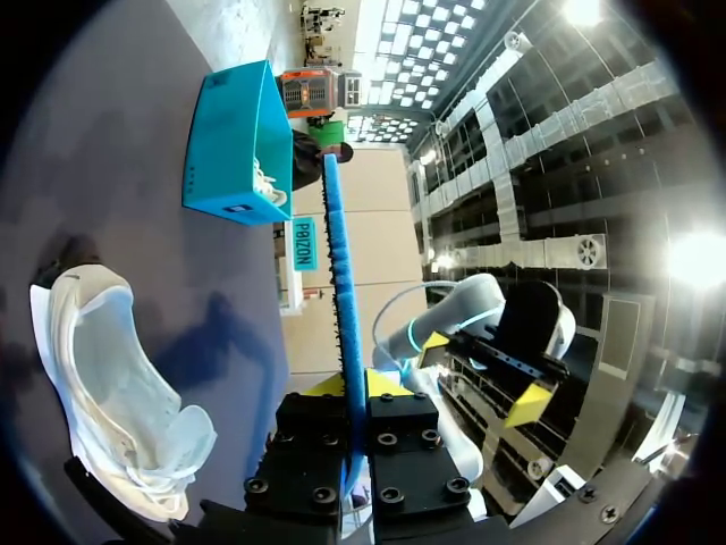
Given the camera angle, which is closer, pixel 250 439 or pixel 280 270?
pixel 250 439

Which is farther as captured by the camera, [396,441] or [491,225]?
[491,225]

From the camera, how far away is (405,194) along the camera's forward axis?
2504 mm

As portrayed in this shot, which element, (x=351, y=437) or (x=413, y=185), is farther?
(x=413, y=185)

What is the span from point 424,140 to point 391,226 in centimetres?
619.1

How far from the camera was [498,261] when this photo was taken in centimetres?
449.9

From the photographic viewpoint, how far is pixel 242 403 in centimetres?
48.2

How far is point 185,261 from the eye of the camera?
1.086 feet

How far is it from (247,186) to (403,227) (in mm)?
2257

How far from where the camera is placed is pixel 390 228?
244.7 cm

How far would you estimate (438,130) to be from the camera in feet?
19.199

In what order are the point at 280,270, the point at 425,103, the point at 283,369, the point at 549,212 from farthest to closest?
the point at 425,103, the point at 549,212, the point at 280,270, the point at 283,369

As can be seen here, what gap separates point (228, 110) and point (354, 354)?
45.2 cm

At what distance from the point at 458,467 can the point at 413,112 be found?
798.2 cm

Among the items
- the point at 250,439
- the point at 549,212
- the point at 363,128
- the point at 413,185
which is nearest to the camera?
the point at 250,439

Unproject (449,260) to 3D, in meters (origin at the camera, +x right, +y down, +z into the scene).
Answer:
(2.485, -0.496, 6.370)

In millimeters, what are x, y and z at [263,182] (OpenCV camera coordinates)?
(-226, -224, 496)

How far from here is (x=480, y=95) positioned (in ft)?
12.604

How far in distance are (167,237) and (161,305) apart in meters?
0.105

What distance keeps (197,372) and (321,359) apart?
6.292ft

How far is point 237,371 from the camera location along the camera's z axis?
0.497 meters

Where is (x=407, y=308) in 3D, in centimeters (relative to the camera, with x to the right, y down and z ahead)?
(46.3, 29.4, 232.1)

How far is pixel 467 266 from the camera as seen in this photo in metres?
5.632
